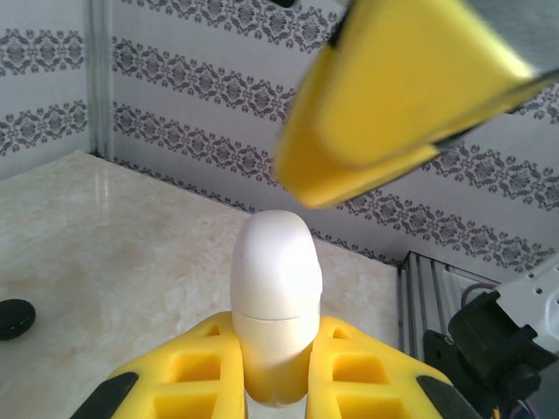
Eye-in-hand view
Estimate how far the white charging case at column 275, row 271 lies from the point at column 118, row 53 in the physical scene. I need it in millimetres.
781mm
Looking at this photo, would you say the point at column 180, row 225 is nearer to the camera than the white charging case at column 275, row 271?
No
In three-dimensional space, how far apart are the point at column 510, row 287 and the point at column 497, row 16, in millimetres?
365mm
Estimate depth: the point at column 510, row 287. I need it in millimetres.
349mm
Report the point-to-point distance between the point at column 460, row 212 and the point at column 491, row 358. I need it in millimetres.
354mm
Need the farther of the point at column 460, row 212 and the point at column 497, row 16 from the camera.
The point at column 460, row 212
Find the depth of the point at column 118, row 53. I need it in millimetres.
699mm
